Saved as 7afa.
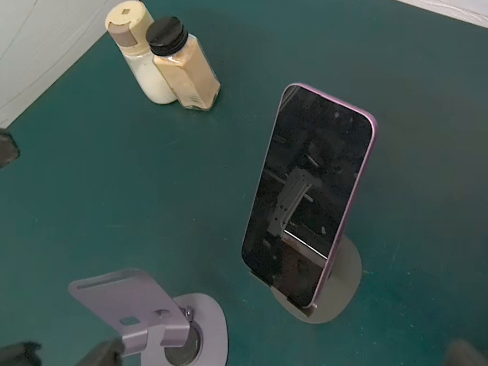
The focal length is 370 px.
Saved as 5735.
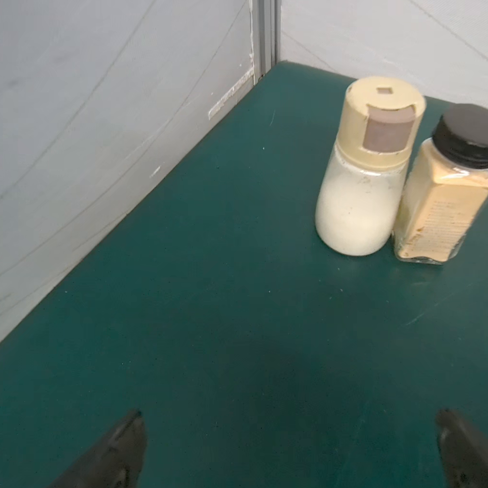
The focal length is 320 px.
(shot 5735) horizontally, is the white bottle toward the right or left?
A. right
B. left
A.

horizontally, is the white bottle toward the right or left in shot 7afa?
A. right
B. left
B.

